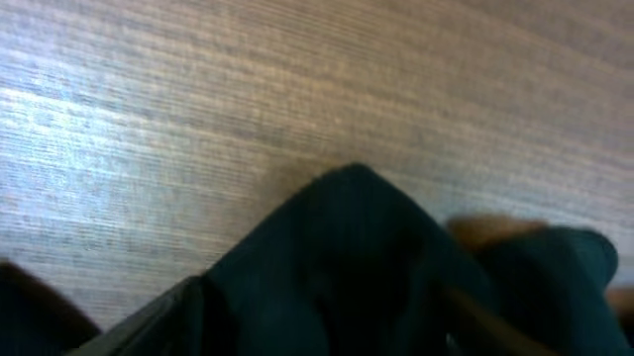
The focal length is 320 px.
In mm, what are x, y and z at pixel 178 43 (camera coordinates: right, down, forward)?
(-45, -44, 104)

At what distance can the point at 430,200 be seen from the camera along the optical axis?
12.3cm

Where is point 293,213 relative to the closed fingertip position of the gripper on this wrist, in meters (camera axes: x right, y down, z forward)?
(-0.007, -0.023, 0.008)

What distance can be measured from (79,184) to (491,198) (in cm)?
14.6

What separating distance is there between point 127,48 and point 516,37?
151 millimetres

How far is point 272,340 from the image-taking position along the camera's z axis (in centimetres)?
9.7

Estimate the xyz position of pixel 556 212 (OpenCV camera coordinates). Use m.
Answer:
(0.103, 0.014, 0.138)

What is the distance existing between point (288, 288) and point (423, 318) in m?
0.04

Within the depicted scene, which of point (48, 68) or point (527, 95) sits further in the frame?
point (527, 95)

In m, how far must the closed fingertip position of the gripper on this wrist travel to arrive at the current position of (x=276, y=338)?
0.02

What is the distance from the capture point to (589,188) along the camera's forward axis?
0.14m

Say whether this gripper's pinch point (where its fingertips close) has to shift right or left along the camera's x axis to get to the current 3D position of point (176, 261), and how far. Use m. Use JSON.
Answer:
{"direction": "left", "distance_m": 0.043}

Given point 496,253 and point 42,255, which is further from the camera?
point 496,253

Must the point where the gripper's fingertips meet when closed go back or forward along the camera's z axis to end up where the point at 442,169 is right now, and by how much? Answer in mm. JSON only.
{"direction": "forward", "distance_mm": 30}

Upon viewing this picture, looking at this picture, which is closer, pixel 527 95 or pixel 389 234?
pixel 389 234

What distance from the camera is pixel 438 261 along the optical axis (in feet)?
0.34

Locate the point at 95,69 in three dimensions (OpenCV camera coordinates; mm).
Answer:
(-68, -34, 98)

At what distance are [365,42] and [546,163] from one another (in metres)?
0.09

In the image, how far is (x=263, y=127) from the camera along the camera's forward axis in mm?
109

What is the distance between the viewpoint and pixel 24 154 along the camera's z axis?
0.303 ft

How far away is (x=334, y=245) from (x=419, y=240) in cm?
2.8

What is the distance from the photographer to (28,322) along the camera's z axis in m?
0.09

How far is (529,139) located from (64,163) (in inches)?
6.73

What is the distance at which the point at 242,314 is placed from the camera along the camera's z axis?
96 millimetres

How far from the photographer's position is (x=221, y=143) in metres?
0.11
